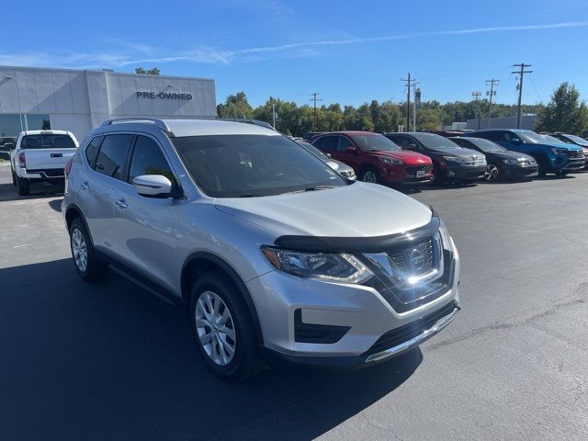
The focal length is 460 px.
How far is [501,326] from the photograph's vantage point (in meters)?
4.11

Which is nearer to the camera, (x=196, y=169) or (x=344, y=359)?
(x=344, y=359)

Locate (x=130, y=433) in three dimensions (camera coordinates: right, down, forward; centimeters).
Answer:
(-99, 128, 275)

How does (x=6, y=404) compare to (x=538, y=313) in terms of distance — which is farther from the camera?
(x=538, y=313)

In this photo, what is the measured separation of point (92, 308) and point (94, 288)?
676 mm

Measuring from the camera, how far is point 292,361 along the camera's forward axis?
109 inches

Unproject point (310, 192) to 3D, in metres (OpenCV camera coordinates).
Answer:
(0.13, -0.23, 3.77)

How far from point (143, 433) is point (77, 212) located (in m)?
3.47

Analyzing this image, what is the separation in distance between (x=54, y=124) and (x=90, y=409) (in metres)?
37.1

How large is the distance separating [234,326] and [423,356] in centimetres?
156

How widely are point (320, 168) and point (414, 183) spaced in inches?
336

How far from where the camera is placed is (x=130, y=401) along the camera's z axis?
3086 millimetres

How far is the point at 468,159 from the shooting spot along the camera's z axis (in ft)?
46.2

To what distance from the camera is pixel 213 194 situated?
3486 mm

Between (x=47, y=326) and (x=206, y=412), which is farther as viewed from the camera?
(x=47, y=326)

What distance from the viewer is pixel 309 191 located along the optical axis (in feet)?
12.5

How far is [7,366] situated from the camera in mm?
3555

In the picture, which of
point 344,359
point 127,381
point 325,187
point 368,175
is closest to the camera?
point 344,359

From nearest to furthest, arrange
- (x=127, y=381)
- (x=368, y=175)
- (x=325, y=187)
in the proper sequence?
(x=127, y=381) → (x=325, y=187) → (x=368, y=175)

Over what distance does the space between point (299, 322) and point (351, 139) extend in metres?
11.3

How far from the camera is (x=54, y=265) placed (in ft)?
20.5

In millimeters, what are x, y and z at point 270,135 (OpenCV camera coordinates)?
(-240, -872, 4695)

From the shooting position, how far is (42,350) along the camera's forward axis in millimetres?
3811
